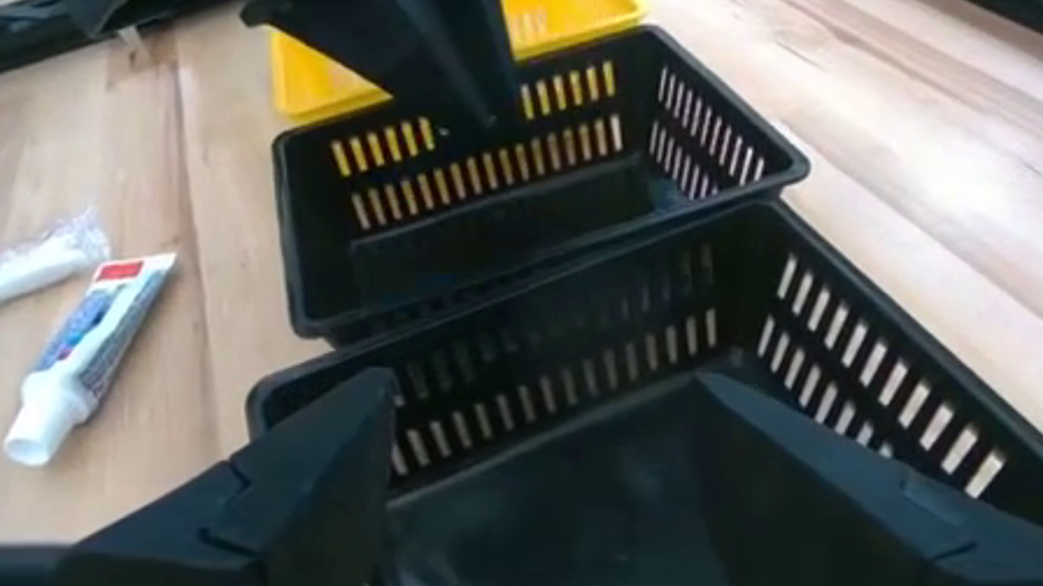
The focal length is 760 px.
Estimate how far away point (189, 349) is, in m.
0.287
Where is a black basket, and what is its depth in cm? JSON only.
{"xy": [427, 208], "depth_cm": 31.1}
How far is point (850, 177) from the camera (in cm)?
29.2
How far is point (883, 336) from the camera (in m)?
0.179
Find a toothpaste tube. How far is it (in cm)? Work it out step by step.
Pixel: (64, 389)
Edges: (59, 335), (114, 371)
Size in the image = √((114 - 59)² + (371 - 335)²) = 66 px
Actual size ≈ 2.4 cm
Distance = focal length · actual size / size in the image = 760 · 2.4 / 66 = 27.6 cm
